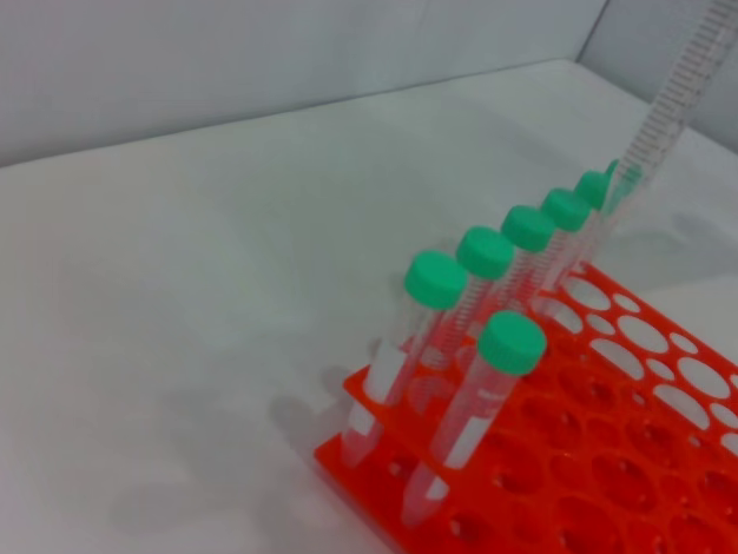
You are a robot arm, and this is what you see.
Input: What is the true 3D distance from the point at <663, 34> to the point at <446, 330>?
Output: Looks like 0.729 metres.
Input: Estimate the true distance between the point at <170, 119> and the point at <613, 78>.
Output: 0.640 metres or so.
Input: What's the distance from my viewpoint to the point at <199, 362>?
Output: Roughly 0.331 metres from the viewpoint.
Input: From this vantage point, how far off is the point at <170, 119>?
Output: Looks like 0.482 metres.
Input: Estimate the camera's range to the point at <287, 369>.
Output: The camera is 0.346 metres from the point at <287, 369>.
